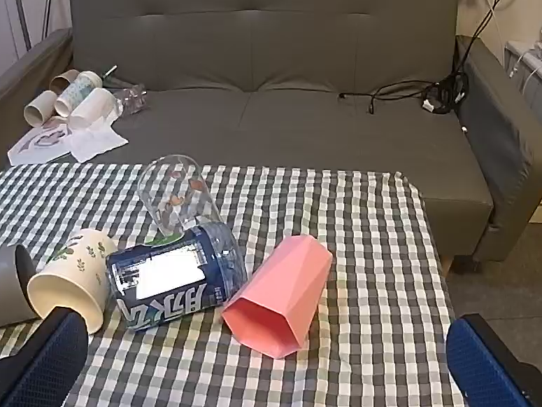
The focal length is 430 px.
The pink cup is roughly 5.9 cm across.
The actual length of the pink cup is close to 10.6 cm.
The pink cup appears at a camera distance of 31.1 cm.
